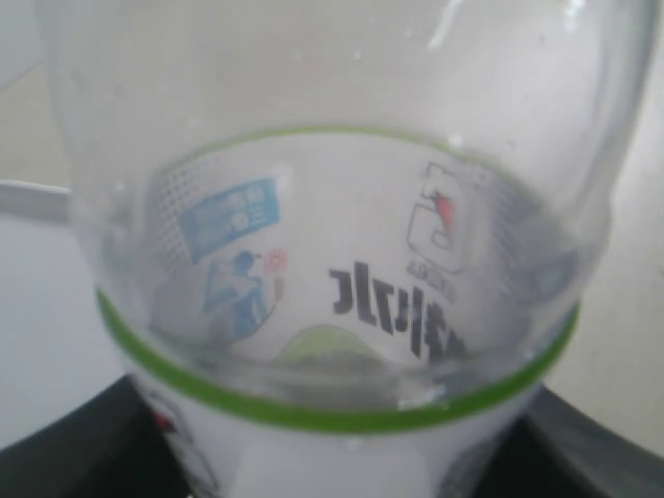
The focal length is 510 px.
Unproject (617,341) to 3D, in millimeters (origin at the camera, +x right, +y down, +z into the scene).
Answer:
(120, 48, 215)

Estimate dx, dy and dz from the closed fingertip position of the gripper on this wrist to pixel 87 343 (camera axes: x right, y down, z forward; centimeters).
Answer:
(-11.9, 2.5, 13.1)

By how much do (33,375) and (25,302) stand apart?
0.05m

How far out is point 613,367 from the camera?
0.682ft

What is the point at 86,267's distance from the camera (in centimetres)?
28.8

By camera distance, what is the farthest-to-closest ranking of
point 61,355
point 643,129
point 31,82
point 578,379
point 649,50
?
point 31,82 > point 649,50 > point 643,129 > point 61,355 > point 578,379

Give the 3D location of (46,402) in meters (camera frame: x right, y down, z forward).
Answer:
(-0.127, 0.079, 0.231)

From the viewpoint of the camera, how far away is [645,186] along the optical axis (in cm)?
27.5

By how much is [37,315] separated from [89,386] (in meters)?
0.06

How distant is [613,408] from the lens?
0.20 m

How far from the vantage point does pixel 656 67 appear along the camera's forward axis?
34.8cm

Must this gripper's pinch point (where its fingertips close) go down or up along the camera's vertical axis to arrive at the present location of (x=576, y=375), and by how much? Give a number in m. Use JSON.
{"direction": "down", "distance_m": 0.028}

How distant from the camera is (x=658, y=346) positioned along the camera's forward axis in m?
0.21

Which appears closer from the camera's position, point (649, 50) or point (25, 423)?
point (25, 423)

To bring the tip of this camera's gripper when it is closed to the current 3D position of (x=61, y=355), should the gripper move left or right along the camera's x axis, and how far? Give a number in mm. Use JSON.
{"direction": "left", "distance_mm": 131}

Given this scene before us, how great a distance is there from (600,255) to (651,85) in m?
0.16

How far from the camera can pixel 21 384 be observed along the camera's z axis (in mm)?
239

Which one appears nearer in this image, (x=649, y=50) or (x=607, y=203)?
(x=607, y=203)

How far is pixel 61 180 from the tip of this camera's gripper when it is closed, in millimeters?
305

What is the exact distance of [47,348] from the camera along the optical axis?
25.2 cm

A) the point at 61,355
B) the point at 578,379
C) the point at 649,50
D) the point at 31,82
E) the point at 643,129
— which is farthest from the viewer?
the point at 31,82

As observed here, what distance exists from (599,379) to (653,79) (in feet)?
0.77

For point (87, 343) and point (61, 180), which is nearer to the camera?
point (87, 343)

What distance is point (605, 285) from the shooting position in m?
0.23

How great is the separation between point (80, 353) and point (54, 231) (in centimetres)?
9.8

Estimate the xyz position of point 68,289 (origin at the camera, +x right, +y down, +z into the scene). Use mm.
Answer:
(-141, 34, 278)

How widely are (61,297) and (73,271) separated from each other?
0.02 m
